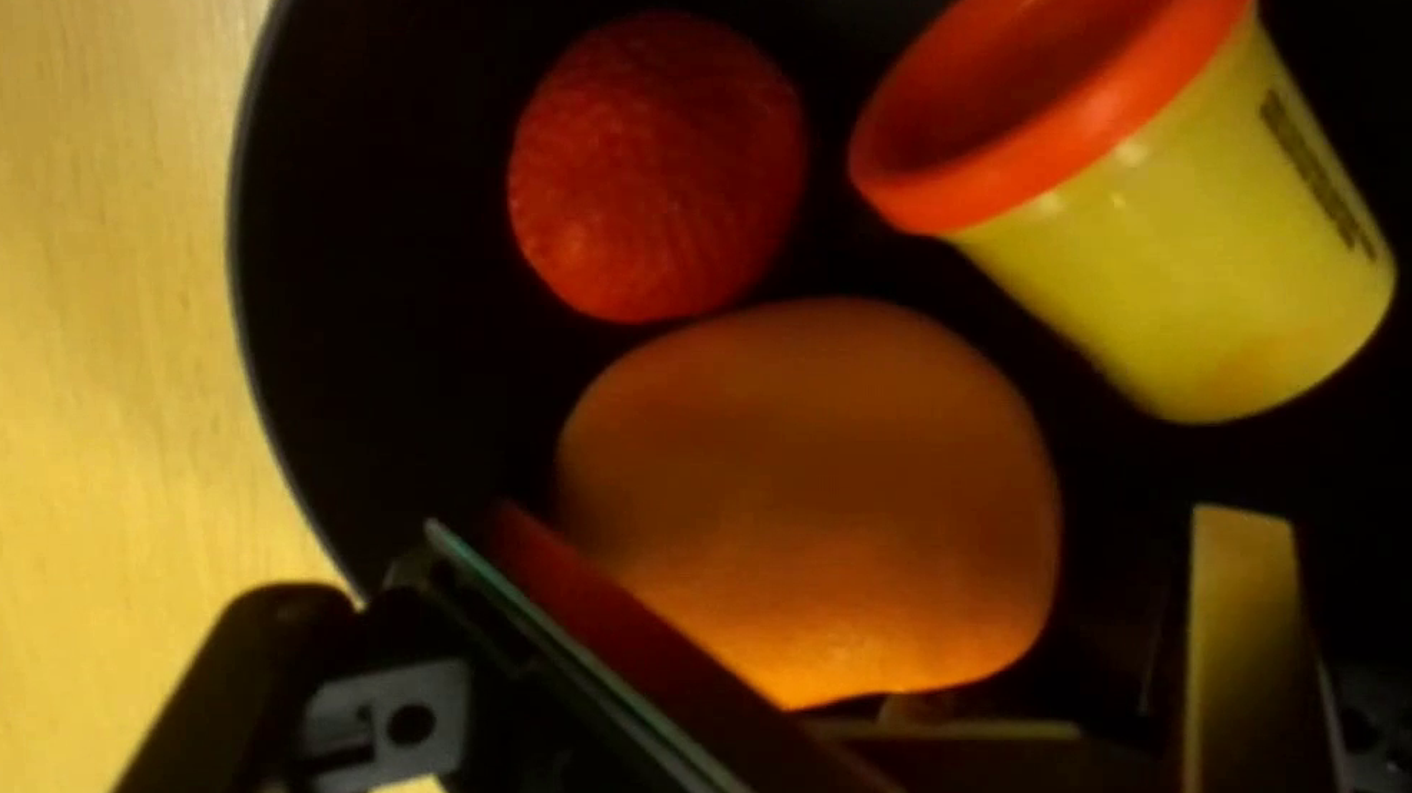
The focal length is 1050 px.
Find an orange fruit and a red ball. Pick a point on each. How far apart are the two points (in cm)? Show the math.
Orange fruit: at (812, 468), depth ~ 13.4 cm
Red ball: at (658, 166), depth ~ 14.4 cm
Gap across the image ~ 4.5 cm
Depth gap = 14.4 - 13.4 = 1.0 cm
Distance = sqrt(gap across the image**2 + depth gap**2) = sqrt(4.5**2 + 1.0**2) = 4.6 cm
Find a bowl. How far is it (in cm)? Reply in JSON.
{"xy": [355, 252], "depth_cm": 14.7}
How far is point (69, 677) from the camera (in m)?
0.33
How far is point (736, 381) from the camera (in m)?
0.14
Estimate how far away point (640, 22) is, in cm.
14.9
